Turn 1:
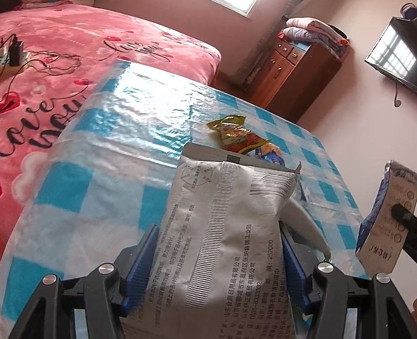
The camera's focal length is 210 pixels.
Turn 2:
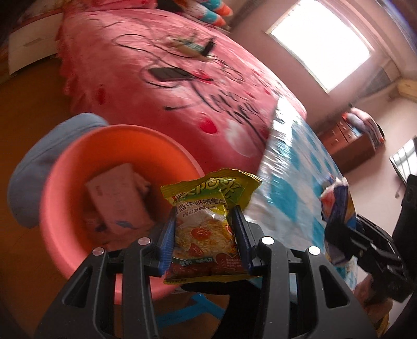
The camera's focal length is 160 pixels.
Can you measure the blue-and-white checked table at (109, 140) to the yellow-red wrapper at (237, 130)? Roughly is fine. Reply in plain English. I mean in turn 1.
I get 0.2 m.
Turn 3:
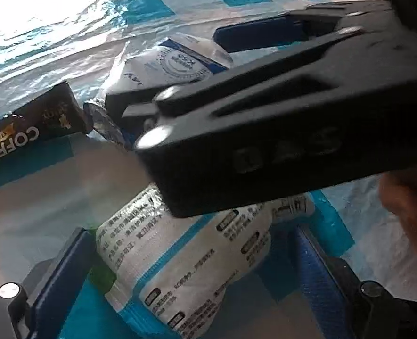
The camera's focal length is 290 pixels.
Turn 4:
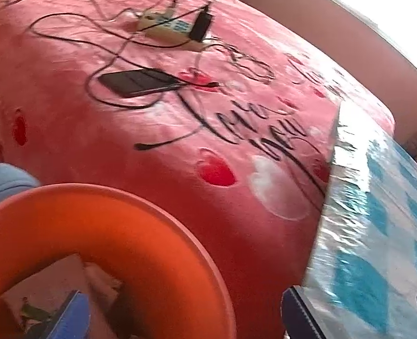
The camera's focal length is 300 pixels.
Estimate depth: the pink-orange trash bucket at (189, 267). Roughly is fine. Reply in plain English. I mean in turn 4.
Approximately 0.2 m.
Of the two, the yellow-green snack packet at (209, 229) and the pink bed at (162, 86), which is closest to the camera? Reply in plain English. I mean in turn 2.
Going with the yellow-green snack packet.
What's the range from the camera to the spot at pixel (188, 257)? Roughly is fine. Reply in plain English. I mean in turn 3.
Somewhere near 0.1 m.
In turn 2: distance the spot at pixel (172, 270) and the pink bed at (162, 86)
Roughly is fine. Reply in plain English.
About 0.4 m, straight-line.
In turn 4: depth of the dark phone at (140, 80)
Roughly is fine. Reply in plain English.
Somewhere near 0.4 m.
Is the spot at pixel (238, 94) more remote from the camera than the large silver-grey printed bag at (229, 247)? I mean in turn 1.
Yes
